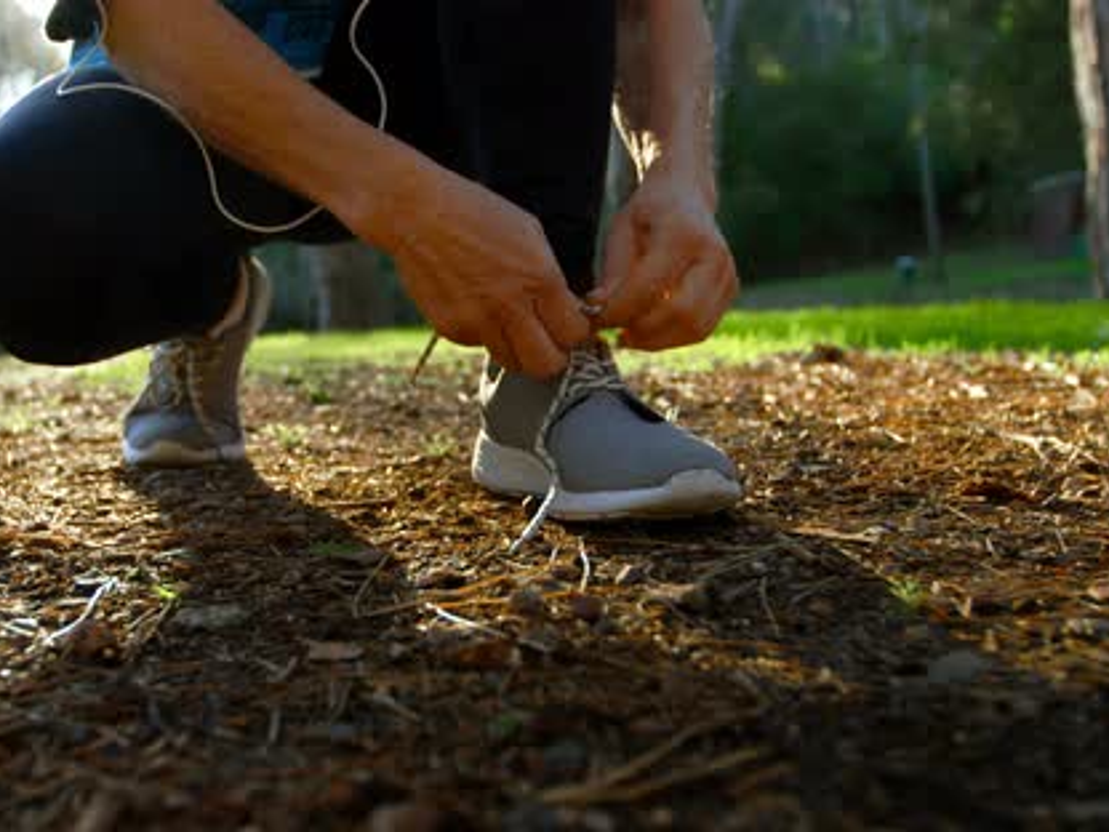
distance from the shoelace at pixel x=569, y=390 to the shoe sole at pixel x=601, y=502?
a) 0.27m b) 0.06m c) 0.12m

c

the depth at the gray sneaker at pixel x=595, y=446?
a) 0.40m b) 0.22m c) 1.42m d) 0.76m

c

